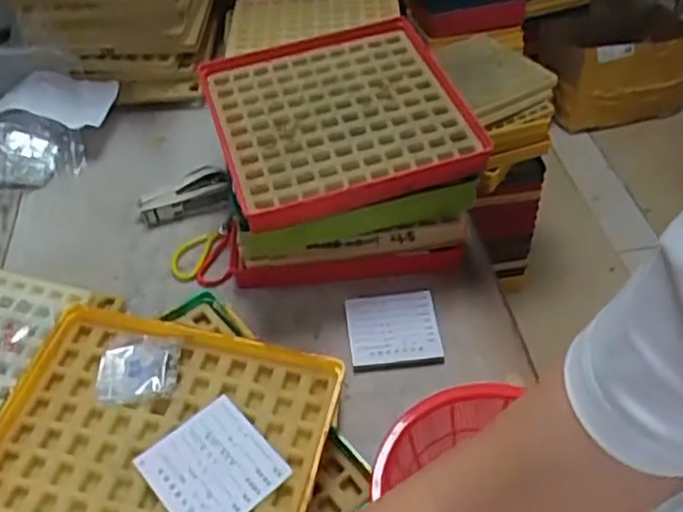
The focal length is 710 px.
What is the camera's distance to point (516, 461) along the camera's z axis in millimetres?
348

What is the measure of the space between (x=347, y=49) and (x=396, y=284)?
297 mm

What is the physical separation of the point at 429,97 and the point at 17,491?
562 mm

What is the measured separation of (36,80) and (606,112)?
1490 mm

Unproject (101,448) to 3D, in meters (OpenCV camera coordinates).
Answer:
(-0.203, 0.163, 0.602)

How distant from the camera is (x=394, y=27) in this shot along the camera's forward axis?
874mm

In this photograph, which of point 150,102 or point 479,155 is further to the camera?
point 150,102

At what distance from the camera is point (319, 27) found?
4.164 feet

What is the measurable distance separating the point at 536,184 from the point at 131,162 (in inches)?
32.79

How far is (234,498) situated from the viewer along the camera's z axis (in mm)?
558

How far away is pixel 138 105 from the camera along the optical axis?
1.12m

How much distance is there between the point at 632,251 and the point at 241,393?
4.538ft

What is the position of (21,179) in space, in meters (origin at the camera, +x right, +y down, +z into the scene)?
(-0.439, -0.105, 0.962)

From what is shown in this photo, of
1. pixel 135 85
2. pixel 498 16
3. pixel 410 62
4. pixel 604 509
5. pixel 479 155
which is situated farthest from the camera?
pixel 498 16

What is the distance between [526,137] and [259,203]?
0.76 meters

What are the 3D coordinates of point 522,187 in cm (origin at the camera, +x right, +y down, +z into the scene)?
(36.6, -14.0, 142.9)

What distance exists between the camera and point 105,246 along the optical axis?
36.21 inches

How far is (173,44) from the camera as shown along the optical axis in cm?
107.8

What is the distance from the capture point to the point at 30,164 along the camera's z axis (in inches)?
38.27

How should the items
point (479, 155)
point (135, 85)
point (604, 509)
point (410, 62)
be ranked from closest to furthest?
point (604, 509), point (479, 155), point (410, 62), point (135, 85)

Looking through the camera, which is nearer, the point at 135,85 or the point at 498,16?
the point at 135,85

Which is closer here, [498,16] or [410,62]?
[410,62]

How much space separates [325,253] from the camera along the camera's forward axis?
2.605ft
